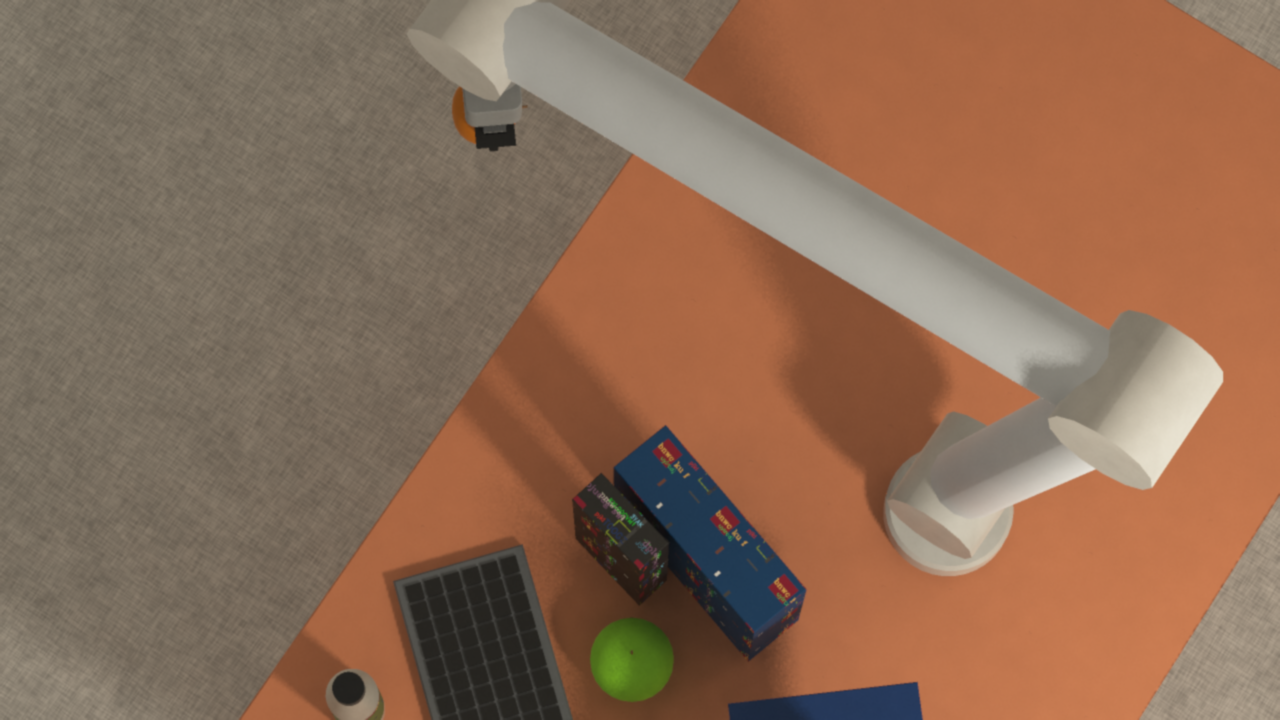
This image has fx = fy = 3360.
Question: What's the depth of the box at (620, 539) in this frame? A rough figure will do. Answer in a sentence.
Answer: The depth of the box at (620, 539) is 308 cm.

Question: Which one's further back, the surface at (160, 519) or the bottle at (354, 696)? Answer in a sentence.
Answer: Of the surface at (160, 519) and the bottle at (354, 696), the one with the larger depth is the surface at (160, 519).

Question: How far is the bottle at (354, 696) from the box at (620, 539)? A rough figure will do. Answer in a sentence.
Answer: Measured point to point, the bottle at (354, 696) and the box at (620, 539) are 28 cm apart.

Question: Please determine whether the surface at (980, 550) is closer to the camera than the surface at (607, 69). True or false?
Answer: False

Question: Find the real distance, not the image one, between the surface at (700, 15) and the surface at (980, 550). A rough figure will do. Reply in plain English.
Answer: Straight-line distance, the surface at (700, 15) to the surface at (980, 550): 105 cm.

